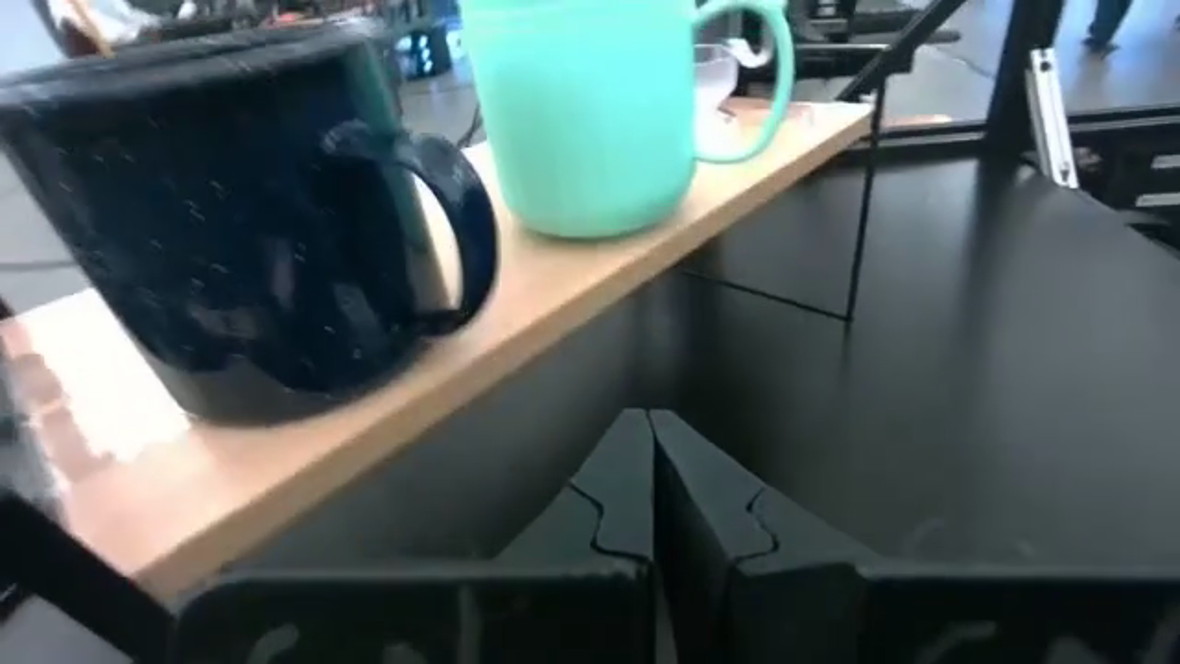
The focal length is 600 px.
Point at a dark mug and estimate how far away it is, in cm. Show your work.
Pixel: (242, 240)
Endpoints: (99, 290), (391, 94)
Apparent size = sqrt((391 - 99)**2 + (290 - 94)**2) = 352 px
Actual size ~ 8.2 cm
Distance from the camera = focal length * actual size / apparent size = 600 * 8.2 / 352 = 14.0 cm
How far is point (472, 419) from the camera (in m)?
0.377
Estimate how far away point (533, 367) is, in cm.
41.7
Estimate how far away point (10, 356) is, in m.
0.210
